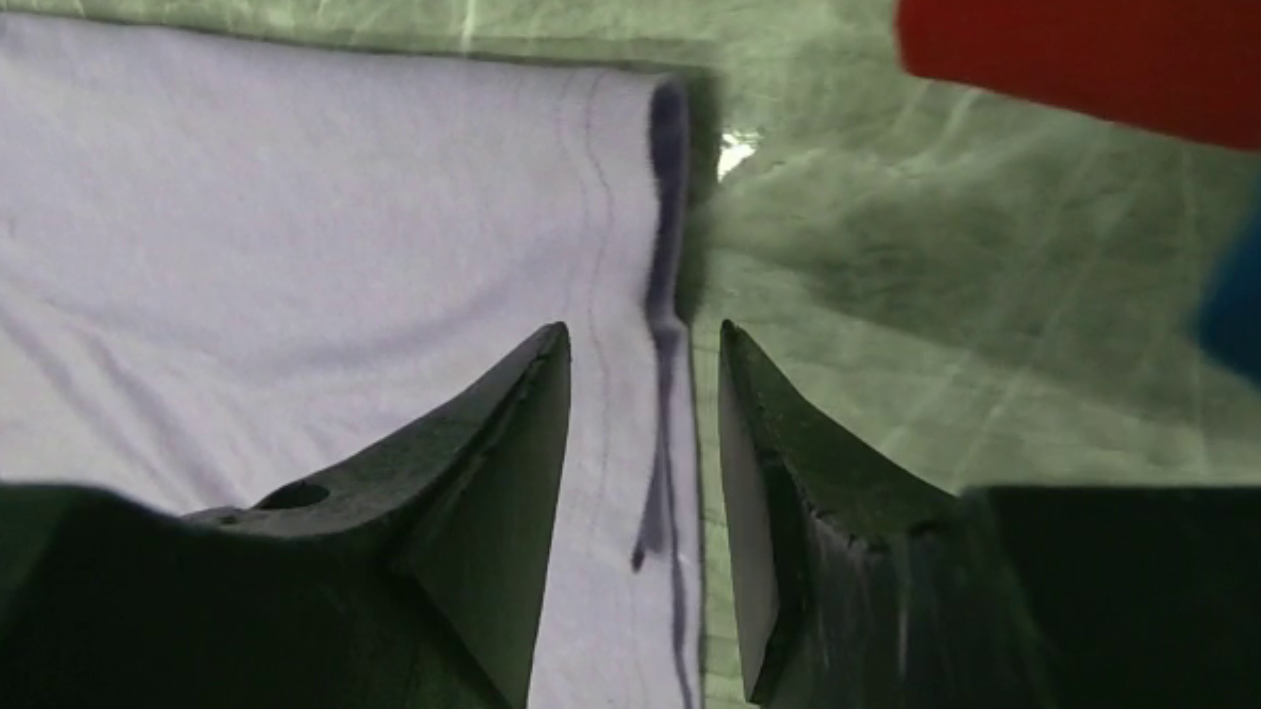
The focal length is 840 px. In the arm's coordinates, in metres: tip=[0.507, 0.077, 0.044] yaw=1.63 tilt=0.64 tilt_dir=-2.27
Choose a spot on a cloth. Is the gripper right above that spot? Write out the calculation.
Cloth: at (254, 252)
Where the gripper would land: (707, 284)
Gap right in the picture ≈ -0.147 m
Gap up in the picture ≈ -0.026 m (measured parallel to the ground, though from here the point appears above the landing spot)
Picture right, in the arm's axes = (cos(yaw), sin(yaw)) = (cos(1.63), sin(1.63)) = (-0.059, 0.998)
Picture up, in the arm's axes = (-sin(yaw), cos(yaw)) = (-0.998, -0.059)
Move = gap right · picture right + gap up · picture up = -0.147 · (-0.059, 0.998) + (-0.026) · (-0.998, -0.059) = (0.035, -0.145) m
New position = tip + move = (0.507, 0.077) + (0.035, -0.145) = (0.542, -0.068) m
Distance to move = √(0.035² + (-0.145)²) = 0.149 m
Lined up (within 0.02 m)? 0.149 ≥ 0.02, so no
